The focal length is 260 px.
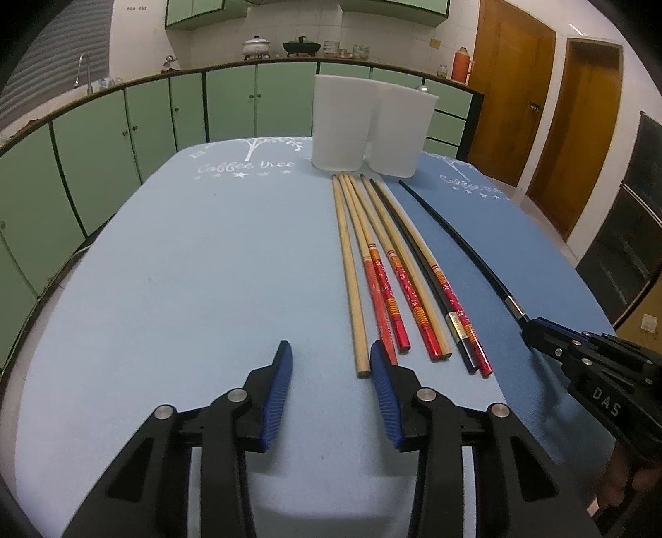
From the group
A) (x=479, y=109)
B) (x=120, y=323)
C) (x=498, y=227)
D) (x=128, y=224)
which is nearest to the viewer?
(x=120, y=323)

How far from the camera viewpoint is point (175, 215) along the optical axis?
0.678ft

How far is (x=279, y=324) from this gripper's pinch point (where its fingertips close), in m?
0.032

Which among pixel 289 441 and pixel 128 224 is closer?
pixel 289 441

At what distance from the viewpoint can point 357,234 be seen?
0.199m

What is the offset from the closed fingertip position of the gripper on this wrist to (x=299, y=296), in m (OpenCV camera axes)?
(-0.019, -0.026, 0.024)

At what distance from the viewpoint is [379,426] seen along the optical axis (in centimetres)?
10.3

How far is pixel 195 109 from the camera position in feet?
4.720

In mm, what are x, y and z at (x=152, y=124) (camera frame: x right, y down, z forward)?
(-1113, -980, 1057)

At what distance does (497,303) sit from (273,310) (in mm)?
164

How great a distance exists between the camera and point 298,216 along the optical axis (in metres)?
0.215

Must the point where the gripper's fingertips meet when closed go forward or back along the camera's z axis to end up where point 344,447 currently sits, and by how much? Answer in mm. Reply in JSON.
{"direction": "back", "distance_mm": 35}

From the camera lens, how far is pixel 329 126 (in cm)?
25.4

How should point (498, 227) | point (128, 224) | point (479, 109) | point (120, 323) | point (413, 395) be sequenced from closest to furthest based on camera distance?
1. point (413, 395)
2. point (120, 323)
3. point (128, 224)
4. point (498, 227)
5. point (479, 109)

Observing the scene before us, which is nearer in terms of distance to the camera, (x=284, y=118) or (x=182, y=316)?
(x=182, y=316)

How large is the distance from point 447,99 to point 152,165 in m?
2.030

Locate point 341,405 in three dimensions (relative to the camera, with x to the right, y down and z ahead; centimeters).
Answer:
(0.5, 5.8, 11.0)

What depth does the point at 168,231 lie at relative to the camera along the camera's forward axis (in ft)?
0.622

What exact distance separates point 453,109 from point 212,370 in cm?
199.7

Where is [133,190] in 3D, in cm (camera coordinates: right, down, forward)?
(-117.4, -53.8, 109.0)

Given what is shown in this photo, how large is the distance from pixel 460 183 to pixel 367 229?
23.9 centimetres

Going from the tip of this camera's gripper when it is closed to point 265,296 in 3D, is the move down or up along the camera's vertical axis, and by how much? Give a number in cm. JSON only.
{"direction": "up", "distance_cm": 2.6}

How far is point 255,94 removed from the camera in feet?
4.806

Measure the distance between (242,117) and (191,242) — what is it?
2001 mm

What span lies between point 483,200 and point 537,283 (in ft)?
0.540

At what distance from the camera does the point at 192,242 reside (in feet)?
0.593

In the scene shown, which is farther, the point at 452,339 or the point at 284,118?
the point at 284,118
